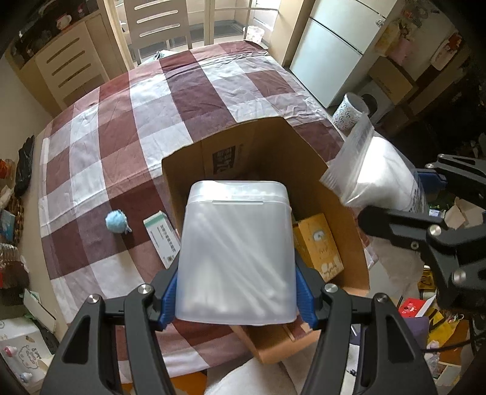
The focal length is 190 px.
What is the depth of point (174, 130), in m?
0.361
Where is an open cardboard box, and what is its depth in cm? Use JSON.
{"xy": [304, 146], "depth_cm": 19.8}
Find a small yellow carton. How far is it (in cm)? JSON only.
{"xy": [319, 243], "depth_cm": 20.4}
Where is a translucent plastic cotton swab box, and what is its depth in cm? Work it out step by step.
Location: (237, 255)
Edge pixels: (179, 252), (294, 253)
Span in the image = sqrt((294 - 179)^2 + (253 - 252)^2) = 115 px
Actual span: about 5.9 cm
Distance = focal length * actual span / span in the image = 190 * 5.9 / 115 = 9.7 cm
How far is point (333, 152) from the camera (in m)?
0.389
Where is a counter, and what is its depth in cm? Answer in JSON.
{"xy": [121, 136], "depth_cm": 34.6}
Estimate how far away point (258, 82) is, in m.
0.420
